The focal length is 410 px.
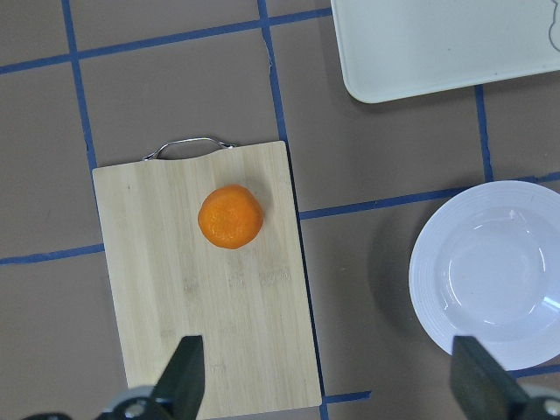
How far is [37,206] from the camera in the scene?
52.1cm

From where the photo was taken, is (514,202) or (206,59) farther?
(206,59)

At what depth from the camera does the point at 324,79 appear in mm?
497

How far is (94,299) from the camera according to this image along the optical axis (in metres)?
0.525

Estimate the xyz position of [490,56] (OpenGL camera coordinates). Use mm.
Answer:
(249, 186, -485)

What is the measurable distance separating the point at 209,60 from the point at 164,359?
0.378 m

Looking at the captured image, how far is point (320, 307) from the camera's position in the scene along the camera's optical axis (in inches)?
20.27

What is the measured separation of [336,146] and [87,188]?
319 mm

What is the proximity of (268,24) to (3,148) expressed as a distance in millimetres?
372

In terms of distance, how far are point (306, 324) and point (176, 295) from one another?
0.167 metres

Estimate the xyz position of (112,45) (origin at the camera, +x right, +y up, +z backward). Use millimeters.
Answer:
(-212, 208, -505)

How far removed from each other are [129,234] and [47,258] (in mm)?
120

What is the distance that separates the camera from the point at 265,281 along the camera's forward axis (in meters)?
0.503

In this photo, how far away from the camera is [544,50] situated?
48.3 centimetres

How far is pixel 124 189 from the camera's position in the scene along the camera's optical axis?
50.3cm

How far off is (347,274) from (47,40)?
47.8 centimetres

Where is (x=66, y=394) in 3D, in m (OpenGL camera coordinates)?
(-0.285, -0.242, -0.535)

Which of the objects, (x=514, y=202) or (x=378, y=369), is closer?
(x=514, y=202)

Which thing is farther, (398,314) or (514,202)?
(398,314)

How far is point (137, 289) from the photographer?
20.02 inches

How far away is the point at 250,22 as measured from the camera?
0.497 m
